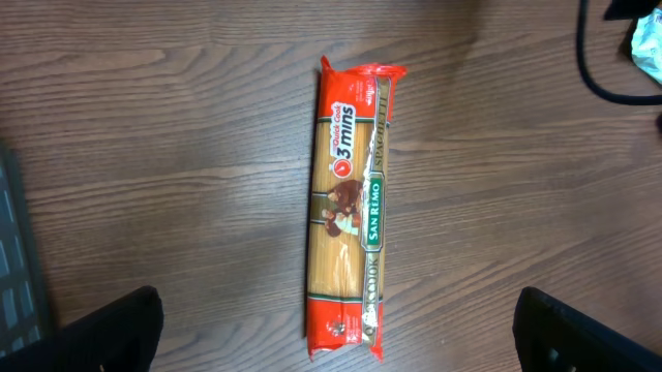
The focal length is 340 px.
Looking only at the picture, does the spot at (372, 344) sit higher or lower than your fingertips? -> lower
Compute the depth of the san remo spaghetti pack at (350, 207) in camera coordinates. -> 33.5 centimeters
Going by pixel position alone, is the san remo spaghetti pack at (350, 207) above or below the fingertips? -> above
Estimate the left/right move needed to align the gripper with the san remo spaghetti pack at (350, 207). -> right by 1.8 centimeters
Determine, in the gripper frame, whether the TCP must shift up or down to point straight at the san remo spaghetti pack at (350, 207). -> down
